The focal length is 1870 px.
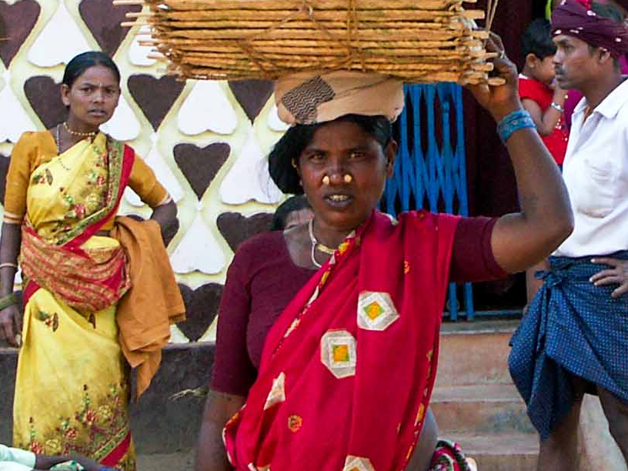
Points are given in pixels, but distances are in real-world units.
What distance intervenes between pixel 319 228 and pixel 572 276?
9.81 ft

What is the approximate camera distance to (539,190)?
3394 mm

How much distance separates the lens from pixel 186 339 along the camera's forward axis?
861cm

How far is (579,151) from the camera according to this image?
6.43m

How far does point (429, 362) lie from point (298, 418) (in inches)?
10.4

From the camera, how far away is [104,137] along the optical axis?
672 cm

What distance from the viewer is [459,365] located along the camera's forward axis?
8.52m

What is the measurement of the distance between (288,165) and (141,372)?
3252 millimetres

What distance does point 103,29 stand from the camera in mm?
8456

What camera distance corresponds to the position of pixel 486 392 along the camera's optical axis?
27.5 ft

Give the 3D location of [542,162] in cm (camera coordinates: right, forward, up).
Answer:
(42, 340, 13)

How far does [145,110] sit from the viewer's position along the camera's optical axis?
8500 millimetres

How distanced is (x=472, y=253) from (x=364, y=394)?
0.34 meters

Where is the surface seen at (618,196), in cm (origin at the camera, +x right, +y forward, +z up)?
(104, 635, 13)

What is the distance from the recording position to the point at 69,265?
6546mm

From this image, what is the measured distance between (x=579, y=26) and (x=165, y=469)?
3.16m

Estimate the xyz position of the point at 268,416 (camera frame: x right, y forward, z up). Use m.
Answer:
(-0.08, 3.44, -0.33)
